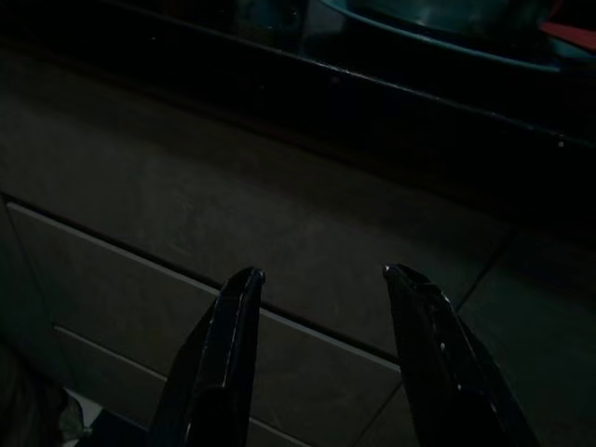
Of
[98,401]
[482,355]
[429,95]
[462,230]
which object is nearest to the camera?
[482,355]

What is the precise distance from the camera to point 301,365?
15.14 inches

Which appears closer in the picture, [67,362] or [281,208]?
[281,208]

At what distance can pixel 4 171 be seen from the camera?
1.225 ft

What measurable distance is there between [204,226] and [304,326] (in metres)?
0.129

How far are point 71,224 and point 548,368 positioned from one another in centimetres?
44.8

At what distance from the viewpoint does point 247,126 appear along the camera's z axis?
0.249m

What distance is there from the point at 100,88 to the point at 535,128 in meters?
0.279

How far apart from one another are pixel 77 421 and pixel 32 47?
0.718m

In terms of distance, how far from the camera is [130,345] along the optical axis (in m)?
0.492

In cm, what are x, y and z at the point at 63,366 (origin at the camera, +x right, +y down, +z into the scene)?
(-39.6, 24.3, 62.4)

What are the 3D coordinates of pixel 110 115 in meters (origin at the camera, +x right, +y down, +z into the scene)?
(-0.144, -0.080, 0.284)

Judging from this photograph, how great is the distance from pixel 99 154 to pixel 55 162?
0.196 ft

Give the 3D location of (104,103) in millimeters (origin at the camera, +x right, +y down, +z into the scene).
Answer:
(-146, -87, 279)

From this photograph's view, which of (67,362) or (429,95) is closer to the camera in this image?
(429,95)

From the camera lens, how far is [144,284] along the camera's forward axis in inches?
15.73

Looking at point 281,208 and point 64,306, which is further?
point 64,306

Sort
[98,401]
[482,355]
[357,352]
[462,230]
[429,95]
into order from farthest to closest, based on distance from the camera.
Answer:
[98,401]
[357,352]
[462,230]
[429,95]
[482,355]

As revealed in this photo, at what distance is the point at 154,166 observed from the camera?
29.9 centimetres

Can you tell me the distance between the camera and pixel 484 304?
0.268 meters

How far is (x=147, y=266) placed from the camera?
1.251ft

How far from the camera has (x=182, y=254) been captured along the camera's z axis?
1.148ft

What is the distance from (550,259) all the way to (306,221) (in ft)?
0.522
